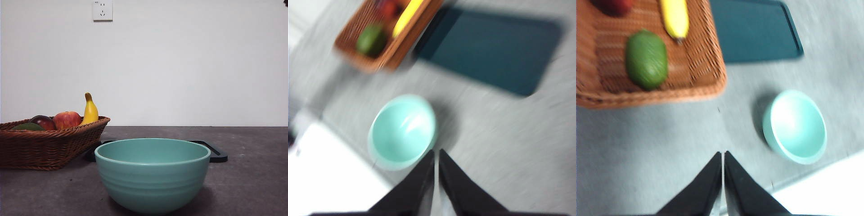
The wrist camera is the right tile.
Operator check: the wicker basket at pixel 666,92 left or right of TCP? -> left
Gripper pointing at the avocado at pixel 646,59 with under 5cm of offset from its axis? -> No
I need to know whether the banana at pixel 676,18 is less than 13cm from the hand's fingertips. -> No
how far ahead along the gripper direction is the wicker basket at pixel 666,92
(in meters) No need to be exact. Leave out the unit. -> 0.15
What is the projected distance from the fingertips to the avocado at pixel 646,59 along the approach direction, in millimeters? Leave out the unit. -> 161
